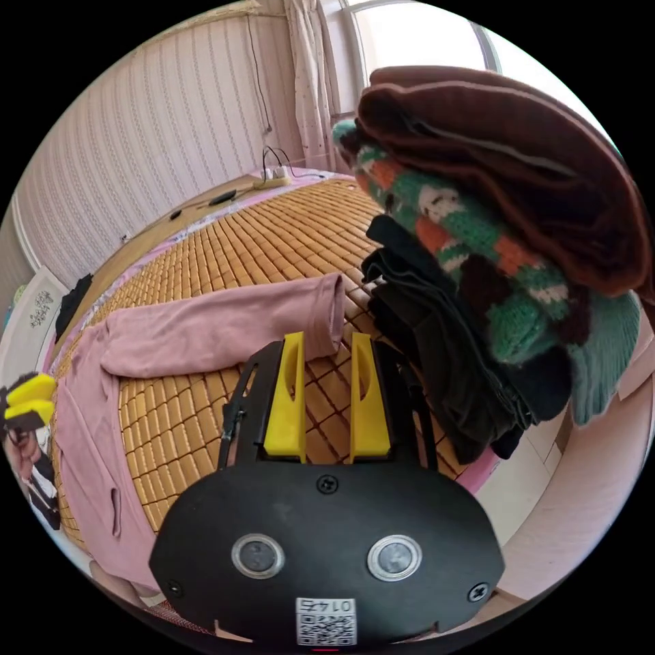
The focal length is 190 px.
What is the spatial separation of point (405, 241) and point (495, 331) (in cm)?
9.8

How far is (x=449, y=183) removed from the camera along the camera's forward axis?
65 millimetres

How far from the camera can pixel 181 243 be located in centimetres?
48.1

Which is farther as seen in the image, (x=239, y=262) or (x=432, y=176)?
(x=239, y=262)

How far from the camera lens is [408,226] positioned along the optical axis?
117mm

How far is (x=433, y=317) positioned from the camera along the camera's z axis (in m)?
0.152

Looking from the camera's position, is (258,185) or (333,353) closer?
(333,353)

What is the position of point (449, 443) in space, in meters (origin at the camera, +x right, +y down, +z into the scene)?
(0.114, 0.103, 0.139)

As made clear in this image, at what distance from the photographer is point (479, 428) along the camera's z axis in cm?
11.3

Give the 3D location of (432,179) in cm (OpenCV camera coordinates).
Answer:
(5.5, -7.9, 7.1)

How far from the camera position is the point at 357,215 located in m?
0.401

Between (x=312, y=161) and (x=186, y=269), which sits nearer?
(x=186, y=269)

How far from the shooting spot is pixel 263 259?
33.0cm

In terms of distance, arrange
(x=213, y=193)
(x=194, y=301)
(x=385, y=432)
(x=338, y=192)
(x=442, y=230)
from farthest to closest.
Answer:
(x=213, y=193) > (x=338, y=192) > (x=194, y=301) > (x=442, y=230) > (x=385, y=432)

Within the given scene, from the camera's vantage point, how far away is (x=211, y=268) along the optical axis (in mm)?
346

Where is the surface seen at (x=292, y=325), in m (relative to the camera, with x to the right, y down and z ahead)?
(-0.037, -0.008, 0.205)

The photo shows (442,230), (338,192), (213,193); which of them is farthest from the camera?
(213,193)

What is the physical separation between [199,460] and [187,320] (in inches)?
8.20

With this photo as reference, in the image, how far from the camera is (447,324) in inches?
5.57

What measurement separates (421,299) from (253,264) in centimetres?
29.5

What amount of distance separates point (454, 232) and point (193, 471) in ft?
0.984

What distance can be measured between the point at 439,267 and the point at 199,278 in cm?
41.5

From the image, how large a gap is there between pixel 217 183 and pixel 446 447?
6.022 feet
